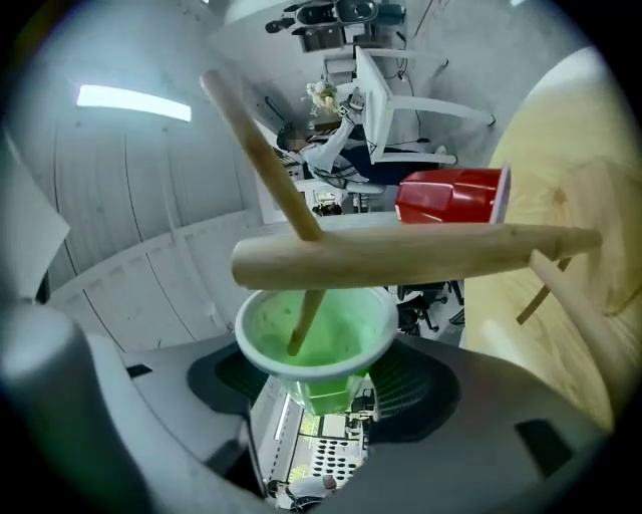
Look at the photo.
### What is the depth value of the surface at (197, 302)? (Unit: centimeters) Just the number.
165

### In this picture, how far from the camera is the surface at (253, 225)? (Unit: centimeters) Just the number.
283

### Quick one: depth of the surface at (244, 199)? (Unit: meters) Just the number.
2.62

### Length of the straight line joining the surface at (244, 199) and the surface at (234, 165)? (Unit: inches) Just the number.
26

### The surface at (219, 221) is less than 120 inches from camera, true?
yes

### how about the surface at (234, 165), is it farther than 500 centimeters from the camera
no

